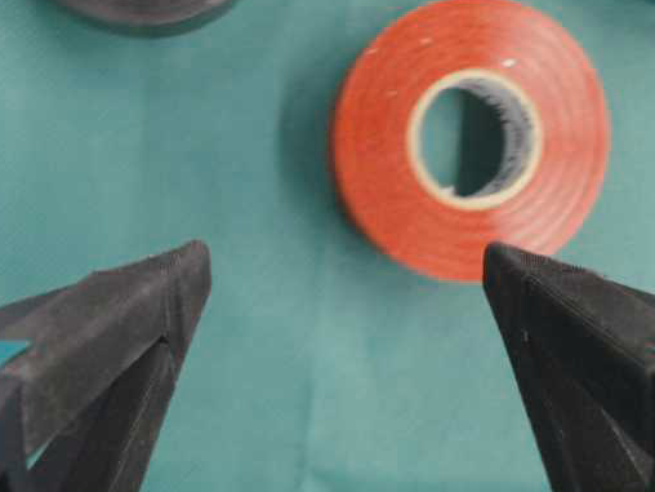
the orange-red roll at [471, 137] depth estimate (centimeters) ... 23.3
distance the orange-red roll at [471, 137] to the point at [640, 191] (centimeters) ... 5.5
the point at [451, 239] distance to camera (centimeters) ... 21.4
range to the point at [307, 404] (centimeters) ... 22.6
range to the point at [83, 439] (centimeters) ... 13.2
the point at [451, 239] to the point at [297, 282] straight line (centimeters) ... 4.4
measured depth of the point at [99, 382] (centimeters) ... 11.5
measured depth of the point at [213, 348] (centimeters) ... 22.1
